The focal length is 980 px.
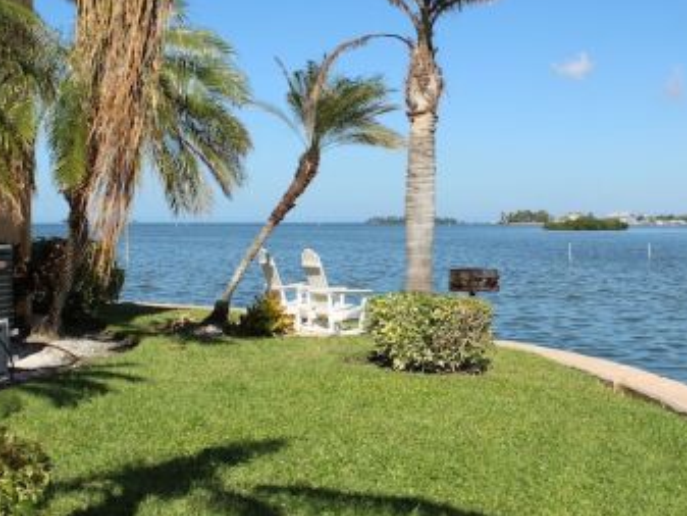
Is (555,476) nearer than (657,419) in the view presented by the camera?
Yes

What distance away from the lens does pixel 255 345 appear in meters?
13.8

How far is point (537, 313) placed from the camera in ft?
90.0

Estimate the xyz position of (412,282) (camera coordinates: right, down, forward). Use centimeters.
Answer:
(94, 33, 1327)

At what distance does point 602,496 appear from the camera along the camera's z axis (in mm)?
6433

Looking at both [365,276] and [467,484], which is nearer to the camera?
[467,484]

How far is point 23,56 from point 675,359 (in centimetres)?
1248

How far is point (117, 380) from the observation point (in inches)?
404

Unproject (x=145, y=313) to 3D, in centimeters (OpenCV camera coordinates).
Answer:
(-361, 101, 1839)

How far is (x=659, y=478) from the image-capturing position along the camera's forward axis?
7.00m

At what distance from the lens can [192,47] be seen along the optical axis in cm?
1689

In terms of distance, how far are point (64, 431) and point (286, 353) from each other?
523 centimetres

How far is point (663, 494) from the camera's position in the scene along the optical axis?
659 centimetres

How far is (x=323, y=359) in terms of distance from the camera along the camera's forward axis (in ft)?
40.6

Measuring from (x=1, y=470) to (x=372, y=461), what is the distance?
4.31m

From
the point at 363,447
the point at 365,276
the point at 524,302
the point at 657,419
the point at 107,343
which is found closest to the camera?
the point at 363,447

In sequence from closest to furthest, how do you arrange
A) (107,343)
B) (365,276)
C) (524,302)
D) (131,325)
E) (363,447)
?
(363,447)
(107,343)
(131,325)
(524,302)
(365,276)

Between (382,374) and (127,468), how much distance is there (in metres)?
4.72

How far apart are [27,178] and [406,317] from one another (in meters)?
4.90

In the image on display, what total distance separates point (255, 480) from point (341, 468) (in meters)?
0.66

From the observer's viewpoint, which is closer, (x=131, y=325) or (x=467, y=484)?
(x=467, y=484)

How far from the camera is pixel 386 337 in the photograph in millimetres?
11769

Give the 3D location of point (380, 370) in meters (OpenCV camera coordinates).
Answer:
(0.43, 1.31, 11.51)
